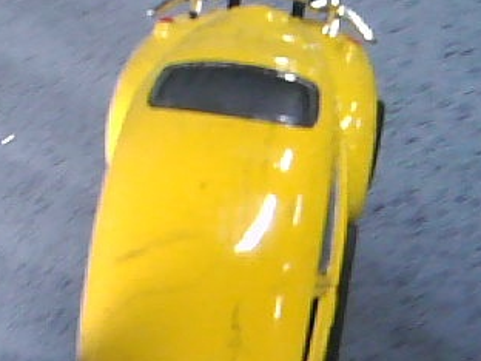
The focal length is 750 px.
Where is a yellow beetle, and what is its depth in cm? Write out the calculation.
Pixel: (247, 118)
Endpoints: (87, 279), (335, 319)
Size in pixels = sqrt((335 - 87)**2 + (319 - 279)**2) = 251 px
Physical size ~ 3.7 cm
Depth = focal length * physical size / size in pixels = 750 * 3.7 / 251 = 11.1 cm
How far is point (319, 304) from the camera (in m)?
0.111
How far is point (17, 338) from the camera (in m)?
0.429
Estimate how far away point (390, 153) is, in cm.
31.3
